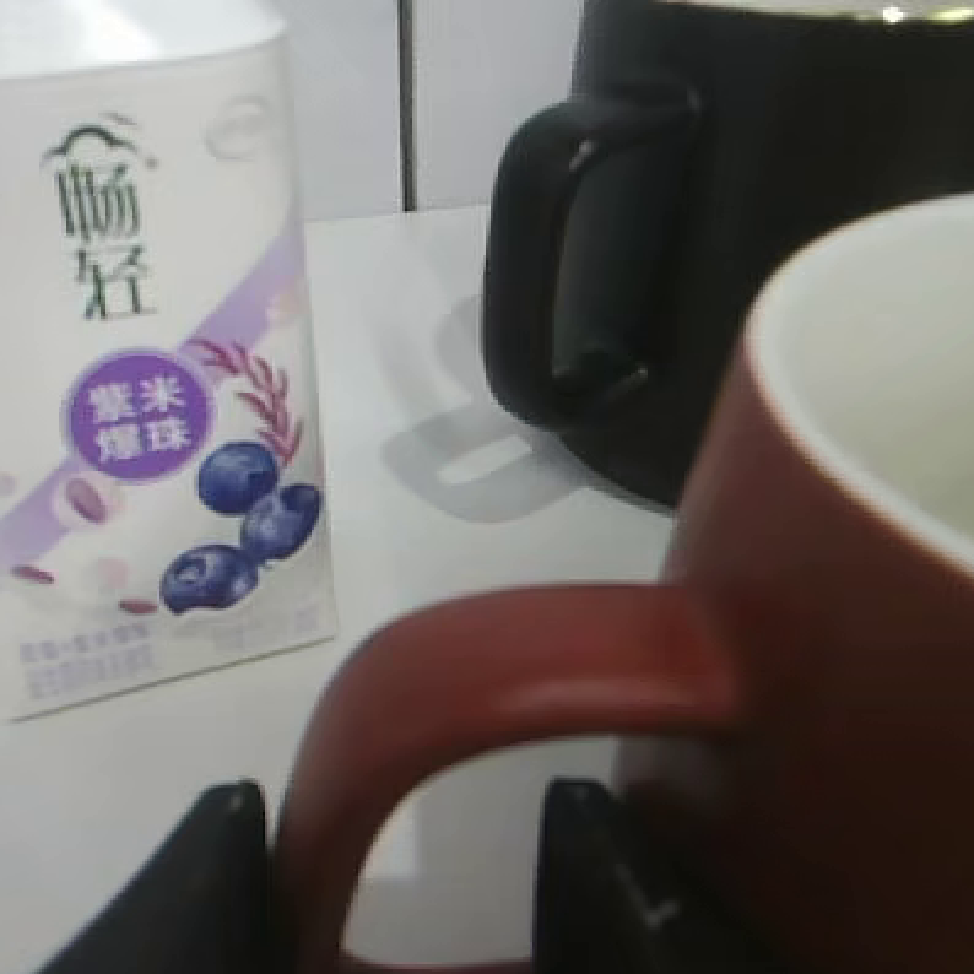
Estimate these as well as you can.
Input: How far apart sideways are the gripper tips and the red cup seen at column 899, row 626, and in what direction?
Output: Something like 3.0 centimetres to the right.
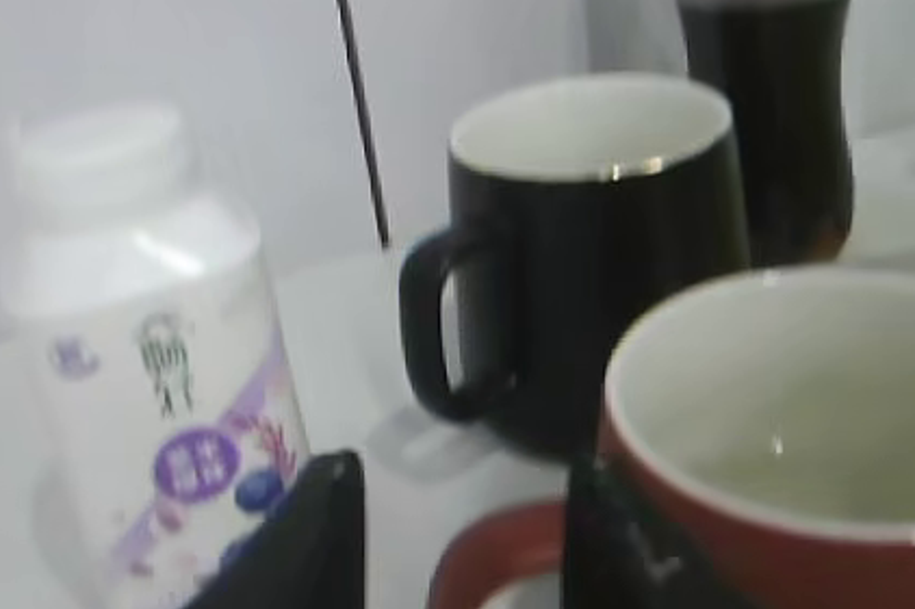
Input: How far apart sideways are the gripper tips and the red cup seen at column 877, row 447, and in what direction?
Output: Something like 8.4 centimetres to the right.
